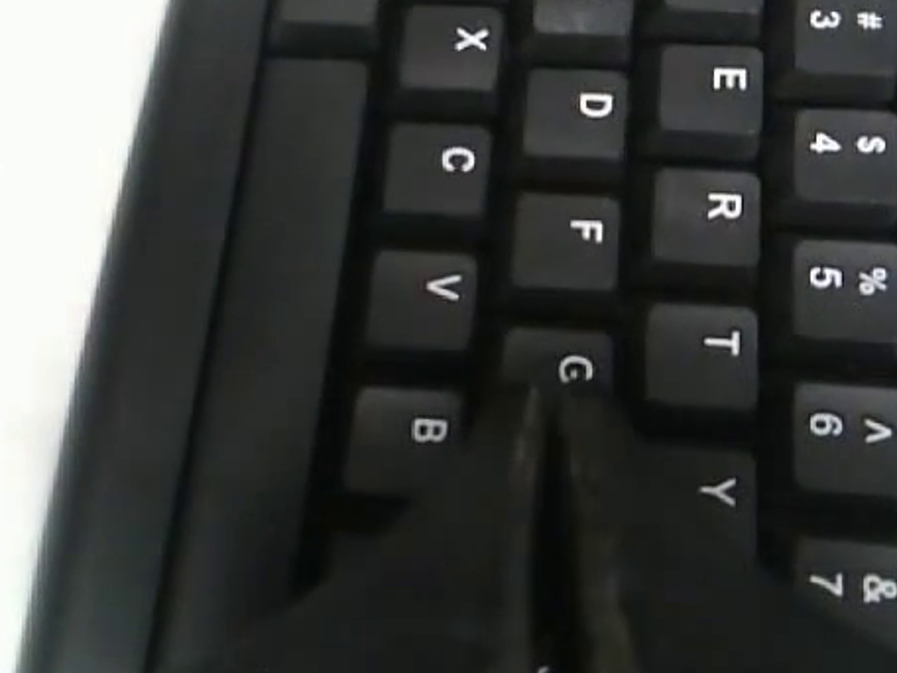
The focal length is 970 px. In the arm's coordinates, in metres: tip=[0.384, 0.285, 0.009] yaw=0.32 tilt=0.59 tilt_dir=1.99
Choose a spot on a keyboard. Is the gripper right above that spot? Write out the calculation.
Keyboard: at (703, 109)
Going straight down, the gripper lands at: (552, 501)
Gap right in the image ≈ 0.020 m
Gap up in the image ≈ 0.053 m
Image right, in the arm's axes = (cos(yaw), sin(yaw)) = (cos(0.32), sin(0.32)) = (0.949, 0.315)
Image up, in the arm's axes = (-sin(yaw), cos(yaw)) = (-0.315, 0.949)
Move = gap right × image right + gap up × image up = 0.020 × (0.949, 0.315) + 0.053 × (-0.315, 0.949) = (0.002, 0.057) m
Goal = tip + move = (0.384, 0.285) + (0.002, 0.057) = (0.386, 0.342) m
Distance to move = √(0.002² + 0.057²) = 0.057 m
Lined up (within 0.02 m)? 0.057 ≥ 0.02, so no
